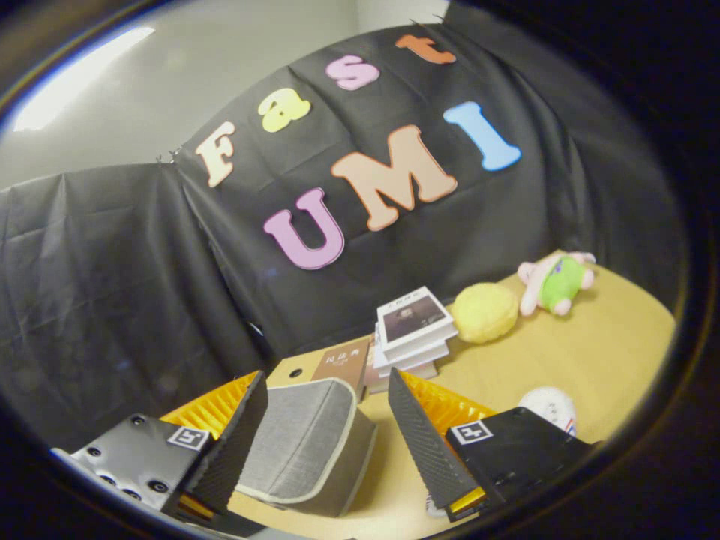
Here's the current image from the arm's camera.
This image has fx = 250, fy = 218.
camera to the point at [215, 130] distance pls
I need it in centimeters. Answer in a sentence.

Seen from the camera, the point at [215, 130] lies at a depth of 88.3 cm.

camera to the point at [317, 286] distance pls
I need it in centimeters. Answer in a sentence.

Seen from the camera, the point at [317, 286] lies at a depth of 104.0 cm.

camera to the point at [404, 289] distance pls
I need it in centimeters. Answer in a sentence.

Seen from the camera, the point at [404, 289] lies at a depth of 95.8 cm.

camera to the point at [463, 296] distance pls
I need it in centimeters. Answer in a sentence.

Seen from the camera, the point at [463, 296] lies at a depth of 59.6 cm.

